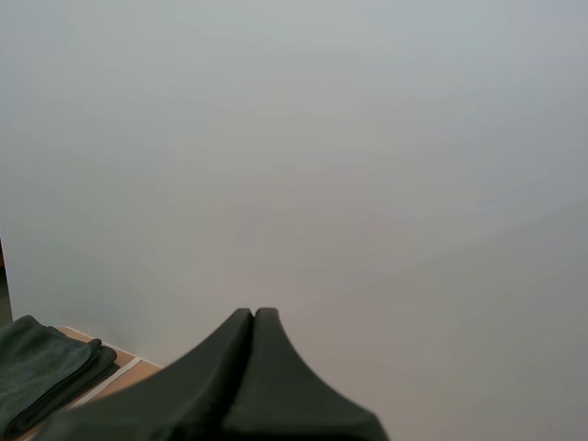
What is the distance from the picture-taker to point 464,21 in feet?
1.161

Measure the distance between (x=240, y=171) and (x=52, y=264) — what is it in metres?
0.443

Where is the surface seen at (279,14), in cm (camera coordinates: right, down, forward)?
(-1.7, -23.6, 41.8)

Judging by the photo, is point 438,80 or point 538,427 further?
point 538,427

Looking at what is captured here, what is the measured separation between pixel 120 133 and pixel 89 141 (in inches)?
2.59

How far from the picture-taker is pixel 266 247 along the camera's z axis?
492mm

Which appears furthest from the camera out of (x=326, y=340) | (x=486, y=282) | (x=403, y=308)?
(x=326, y=340)

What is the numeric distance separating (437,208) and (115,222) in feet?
1.575

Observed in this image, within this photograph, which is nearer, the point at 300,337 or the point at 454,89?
the point at 454,89

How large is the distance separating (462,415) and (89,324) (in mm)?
632

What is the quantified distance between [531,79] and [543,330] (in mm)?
262

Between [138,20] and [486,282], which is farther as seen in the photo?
[138,20]

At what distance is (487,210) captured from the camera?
383 millimetres

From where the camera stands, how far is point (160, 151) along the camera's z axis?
0.518 meters

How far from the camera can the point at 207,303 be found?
21.80 inches

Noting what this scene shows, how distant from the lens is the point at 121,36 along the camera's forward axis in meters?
0.498

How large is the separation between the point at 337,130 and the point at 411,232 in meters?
0.145

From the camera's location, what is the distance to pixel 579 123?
33.7cm

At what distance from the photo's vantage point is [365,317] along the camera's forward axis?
1.520 ft

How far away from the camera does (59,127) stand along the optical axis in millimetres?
577

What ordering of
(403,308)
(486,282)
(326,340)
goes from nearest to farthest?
(486,282), (403,308), (326,340)

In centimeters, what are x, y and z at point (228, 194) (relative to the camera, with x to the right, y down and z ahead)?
(-8.8, -3.5, 49.4)

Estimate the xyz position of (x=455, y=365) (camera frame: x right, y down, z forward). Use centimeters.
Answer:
(19.6, 17.5, 43.4)
